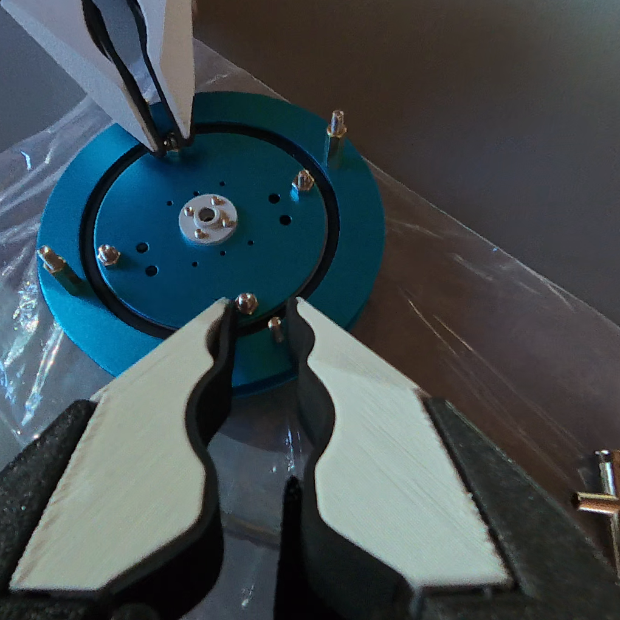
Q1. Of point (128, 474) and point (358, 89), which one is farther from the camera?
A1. point (358, 89)

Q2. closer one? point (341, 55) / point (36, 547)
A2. point (36, 547)

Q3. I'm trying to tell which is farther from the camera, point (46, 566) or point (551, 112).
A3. point (551, 112)

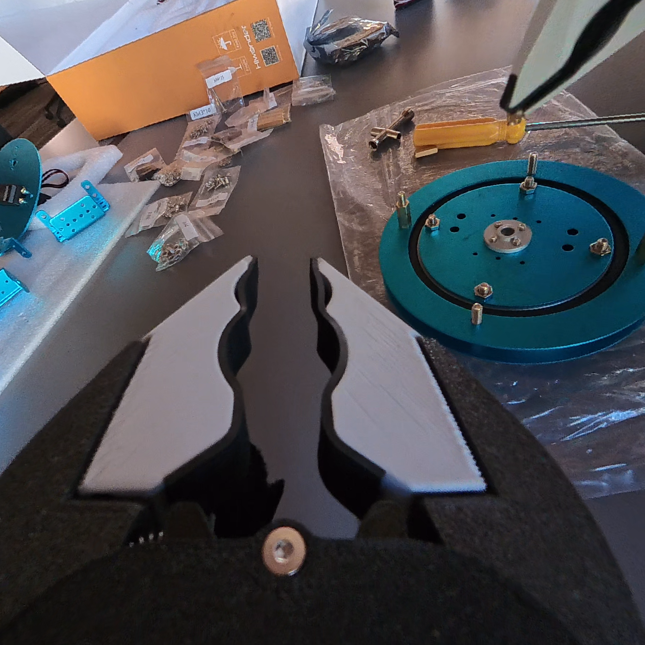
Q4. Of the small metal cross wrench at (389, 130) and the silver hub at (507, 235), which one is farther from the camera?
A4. the small metal cross wrench

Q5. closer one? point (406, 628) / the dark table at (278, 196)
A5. point (406, 628)

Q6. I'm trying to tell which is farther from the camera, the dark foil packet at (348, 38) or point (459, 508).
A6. the dark foil packet at (348, 38)

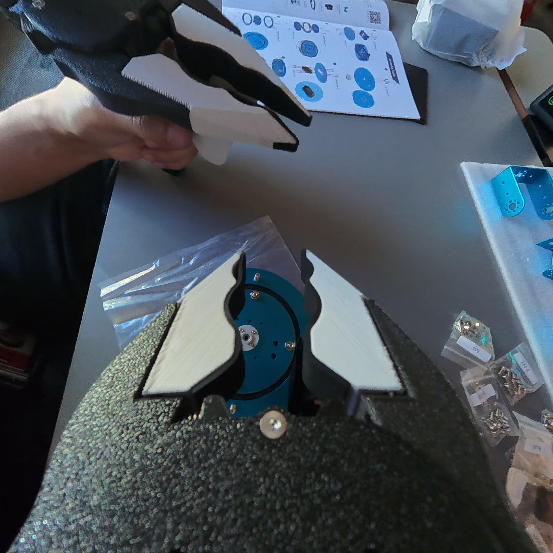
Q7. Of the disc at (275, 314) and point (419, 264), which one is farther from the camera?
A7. point (419, 264)

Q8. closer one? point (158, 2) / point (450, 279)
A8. point (158, 2)

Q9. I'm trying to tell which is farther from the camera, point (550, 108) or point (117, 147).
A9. point (550, 108)

